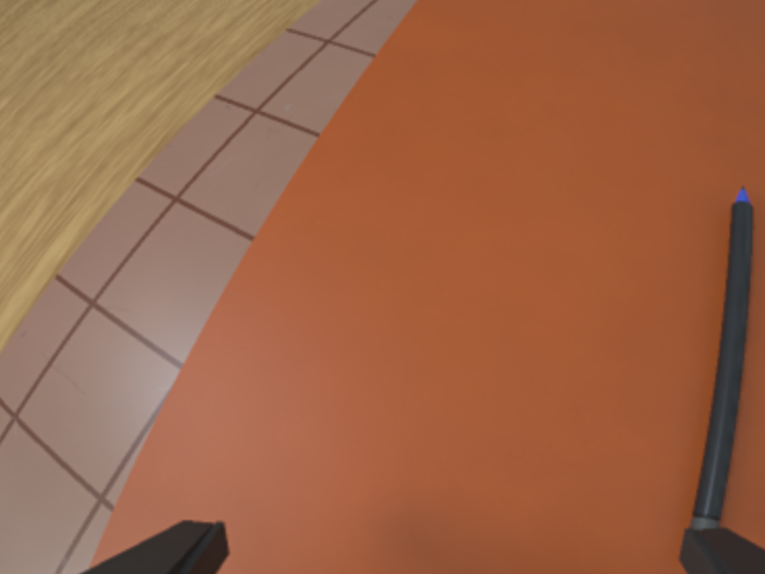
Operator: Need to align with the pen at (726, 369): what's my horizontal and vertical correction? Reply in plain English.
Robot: The horizontal and vertical correction to target the pen at (726, 369) is 7.5 cm right and 1.8 cm up.
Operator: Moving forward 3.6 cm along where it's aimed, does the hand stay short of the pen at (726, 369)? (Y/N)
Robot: Y.
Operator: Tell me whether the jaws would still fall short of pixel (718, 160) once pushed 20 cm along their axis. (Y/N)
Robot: N.
